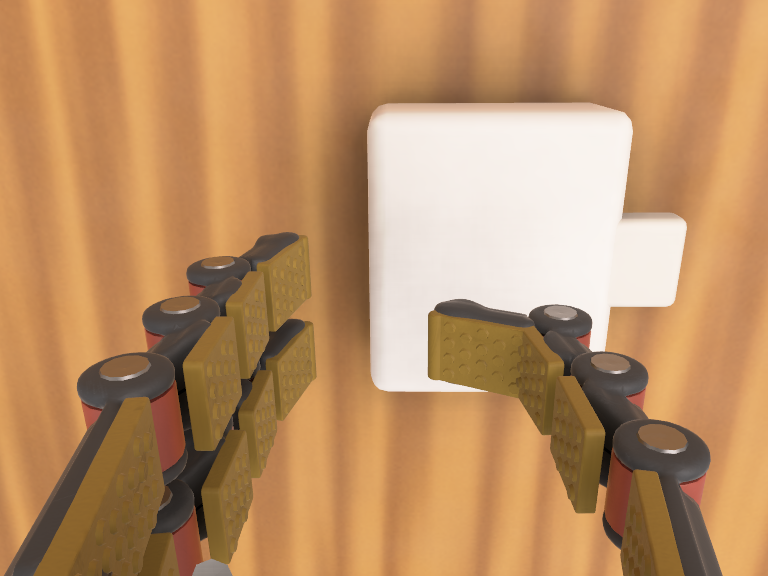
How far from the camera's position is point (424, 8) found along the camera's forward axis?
8.38 inches

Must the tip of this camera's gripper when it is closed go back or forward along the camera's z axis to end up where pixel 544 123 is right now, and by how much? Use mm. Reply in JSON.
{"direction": "forward", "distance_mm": 20}

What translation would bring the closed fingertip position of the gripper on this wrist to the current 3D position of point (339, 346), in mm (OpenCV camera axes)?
(-19, 11, 88)

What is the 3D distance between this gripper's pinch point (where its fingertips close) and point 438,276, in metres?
0.043

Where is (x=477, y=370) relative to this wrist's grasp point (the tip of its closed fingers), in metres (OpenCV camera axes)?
(0.021, 0.008, -0.012)

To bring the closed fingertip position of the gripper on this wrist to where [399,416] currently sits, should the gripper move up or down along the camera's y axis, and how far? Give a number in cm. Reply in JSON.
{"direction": "down", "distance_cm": 4.2}

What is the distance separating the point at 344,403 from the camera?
26.6cm

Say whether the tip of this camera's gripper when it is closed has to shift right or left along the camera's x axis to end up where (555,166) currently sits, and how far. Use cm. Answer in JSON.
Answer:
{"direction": "right", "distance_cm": 5.0}

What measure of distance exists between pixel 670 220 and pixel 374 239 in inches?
3.63

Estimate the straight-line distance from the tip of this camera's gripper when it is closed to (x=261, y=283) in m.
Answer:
0.038

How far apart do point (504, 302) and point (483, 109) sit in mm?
61

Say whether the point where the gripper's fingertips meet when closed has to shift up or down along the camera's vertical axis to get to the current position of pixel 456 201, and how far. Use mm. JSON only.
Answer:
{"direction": "up", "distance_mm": 38}

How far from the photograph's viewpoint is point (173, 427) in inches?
4.17

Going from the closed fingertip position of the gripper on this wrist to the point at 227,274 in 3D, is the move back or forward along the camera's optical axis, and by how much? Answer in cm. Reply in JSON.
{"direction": "back", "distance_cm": 2.2}

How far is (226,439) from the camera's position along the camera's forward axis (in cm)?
13.2

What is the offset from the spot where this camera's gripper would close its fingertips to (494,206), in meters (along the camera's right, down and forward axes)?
(0.032, -0.037, 0.029)

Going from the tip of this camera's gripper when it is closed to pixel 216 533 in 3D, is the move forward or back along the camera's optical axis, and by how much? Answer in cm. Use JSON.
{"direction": "back", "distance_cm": 4.8}

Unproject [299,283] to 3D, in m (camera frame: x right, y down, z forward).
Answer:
(-0.023, -0.001, 0.174)

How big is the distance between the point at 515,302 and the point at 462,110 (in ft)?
0.206

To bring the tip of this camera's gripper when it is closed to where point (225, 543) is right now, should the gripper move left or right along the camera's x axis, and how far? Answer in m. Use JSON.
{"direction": "left", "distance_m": 0.032}
